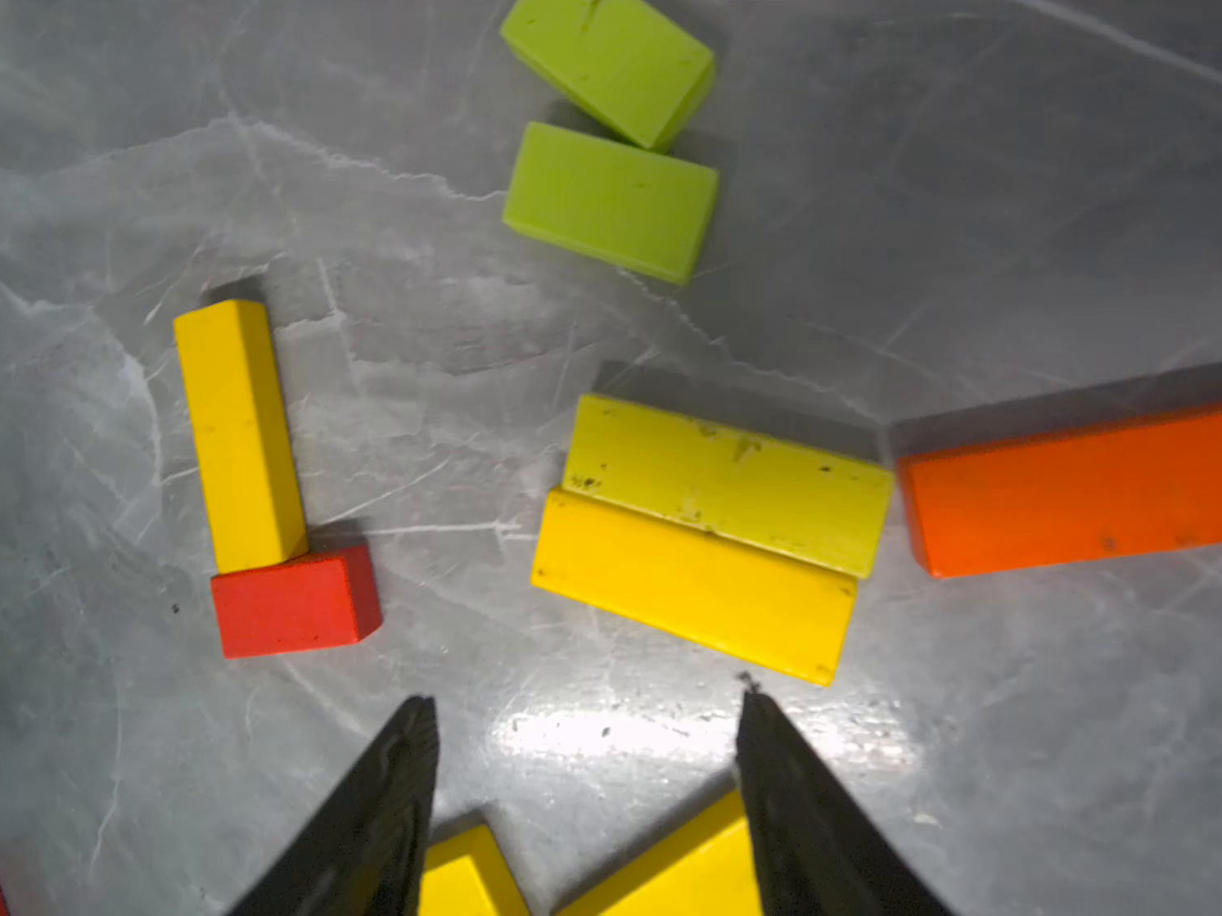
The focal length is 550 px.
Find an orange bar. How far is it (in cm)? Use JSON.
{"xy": [1123, 486], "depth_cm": 13.5}
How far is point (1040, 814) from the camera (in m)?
0.153
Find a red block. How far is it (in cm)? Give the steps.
Pixel: (293, 602)
Endpoints: (218, 622), (377, 590)
Span in the image = √((377 − 218)² + (622 − 590)²) = 162 px
Real span ≈ 6.3 cm
Distance = focal length × real span / span in the image = 550 × 6.3 / 162 = 21.4 cm
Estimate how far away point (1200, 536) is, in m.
0.132
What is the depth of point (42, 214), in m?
0.240
